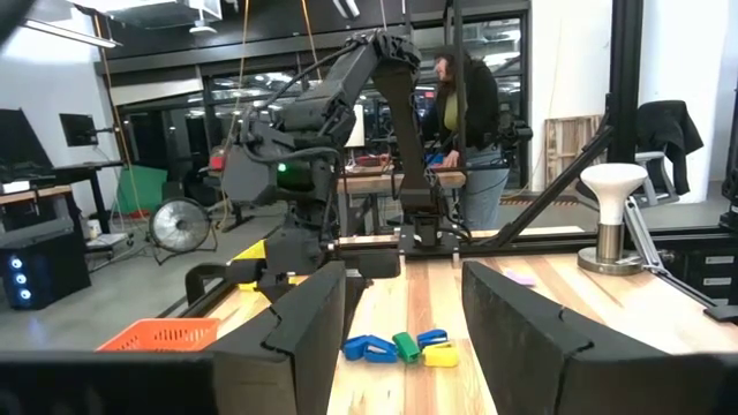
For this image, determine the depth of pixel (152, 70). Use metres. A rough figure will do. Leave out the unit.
4.7
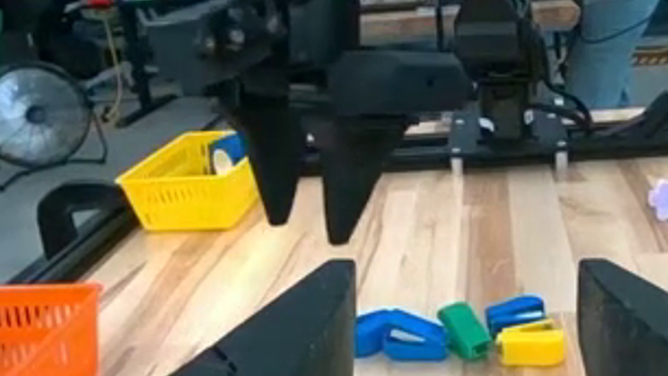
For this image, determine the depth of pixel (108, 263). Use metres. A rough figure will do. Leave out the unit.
0.6
